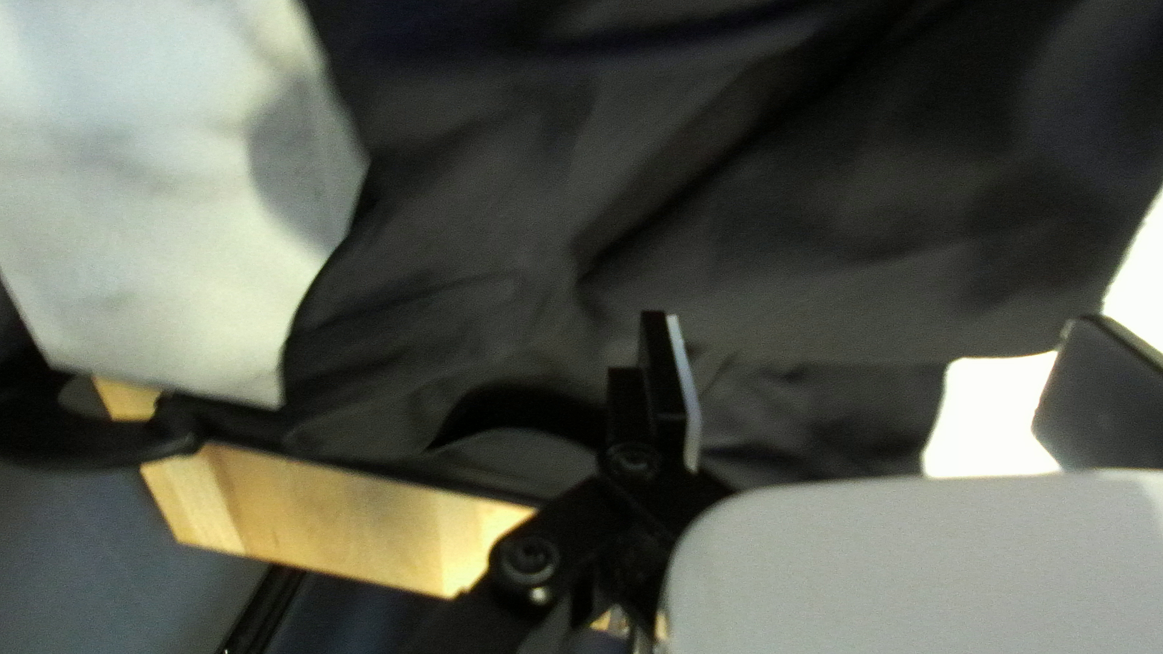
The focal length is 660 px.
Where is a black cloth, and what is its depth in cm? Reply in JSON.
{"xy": [842, 175], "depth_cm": 17.7}
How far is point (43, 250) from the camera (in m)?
0.272
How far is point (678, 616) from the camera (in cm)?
6.9
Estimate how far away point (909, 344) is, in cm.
20.4
